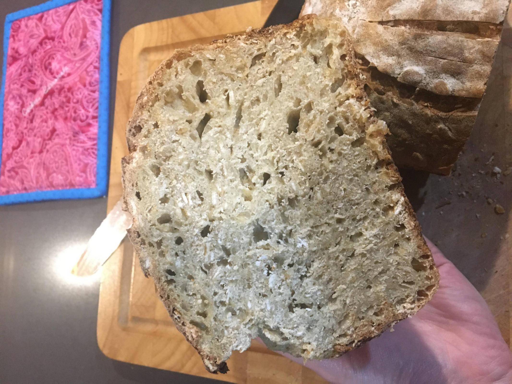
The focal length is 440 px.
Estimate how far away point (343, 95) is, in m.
0.159
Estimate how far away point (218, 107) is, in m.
0.166
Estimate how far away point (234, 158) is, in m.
0.166
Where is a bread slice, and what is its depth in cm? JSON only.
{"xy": [271, 198], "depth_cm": 16.4}
